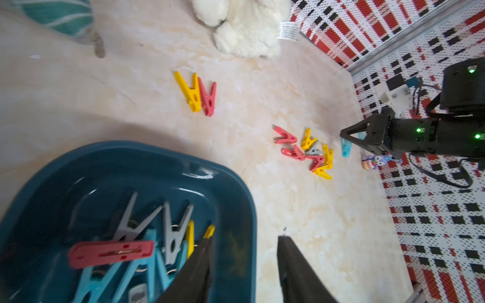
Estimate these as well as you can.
**Do you need to move left to be aligned with the red clothespin at (x=208, y=98)? (yes/no)**
Yes.

**Okay so which is closer to the fingers, the yellow peg at (x=189, y=232) or the yellow clothespin at (x=191, y=93)?**
I'd say the yellow peg.

**How much do I need to move up or down, in my own frame, to center the gripper on the red clothespin at (x=208, y=98)?**
Looks like 4.0cm up.

